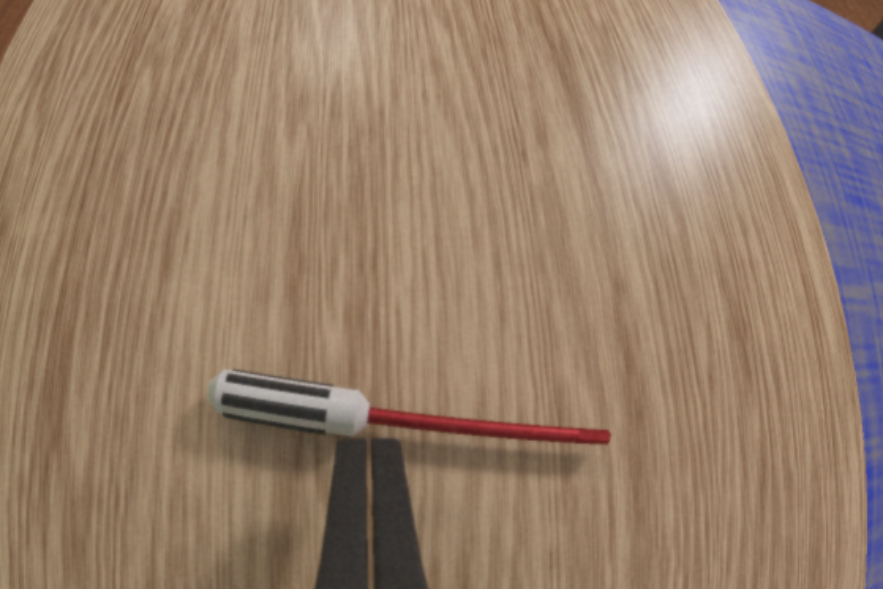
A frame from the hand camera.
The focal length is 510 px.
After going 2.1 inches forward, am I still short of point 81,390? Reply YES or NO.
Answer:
NO
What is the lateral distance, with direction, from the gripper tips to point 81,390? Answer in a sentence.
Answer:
Measured left/right from the fingertips, point 81,390 sits 3.4 inches to the left.
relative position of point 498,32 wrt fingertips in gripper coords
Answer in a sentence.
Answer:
The arm brings its fingertips to point 498,32 by translating the gripper 2.1 inches to the right, 3.2 inches up and 5.1 inches forward.
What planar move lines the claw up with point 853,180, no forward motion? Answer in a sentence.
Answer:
To center point 853,180 on the tool axis, the gripper moves 9.5 inches to the right and 1.8 inches up.
